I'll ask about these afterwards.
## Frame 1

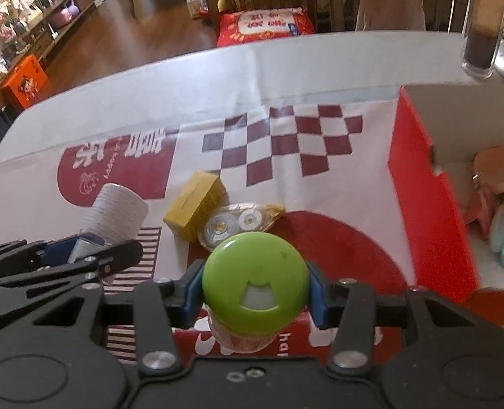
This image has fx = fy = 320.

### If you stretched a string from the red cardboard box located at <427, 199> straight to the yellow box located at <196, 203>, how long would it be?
215 mm

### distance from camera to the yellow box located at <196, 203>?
322 mm

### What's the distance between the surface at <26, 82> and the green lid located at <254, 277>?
2906 mm

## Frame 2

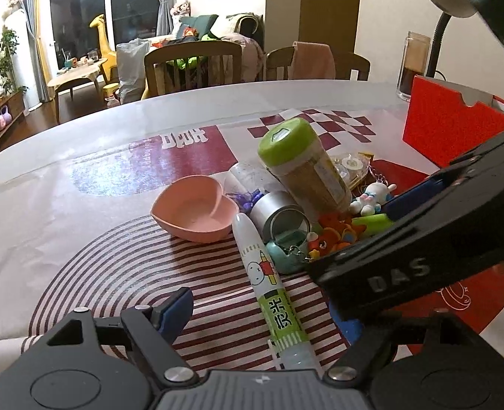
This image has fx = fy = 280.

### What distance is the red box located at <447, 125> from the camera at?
288 mm

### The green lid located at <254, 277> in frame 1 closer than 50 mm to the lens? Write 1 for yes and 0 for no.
0

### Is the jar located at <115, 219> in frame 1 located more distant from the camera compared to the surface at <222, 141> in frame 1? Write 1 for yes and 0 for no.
0

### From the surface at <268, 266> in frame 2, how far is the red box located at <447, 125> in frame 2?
306 mm

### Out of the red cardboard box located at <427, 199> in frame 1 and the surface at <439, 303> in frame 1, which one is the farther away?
the red cardboard box located at <427, 199> in frame 1

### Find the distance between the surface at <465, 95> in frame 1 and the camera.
259 mm

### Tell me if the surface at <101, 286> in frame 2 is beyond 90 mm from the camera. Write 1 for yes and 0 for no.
1

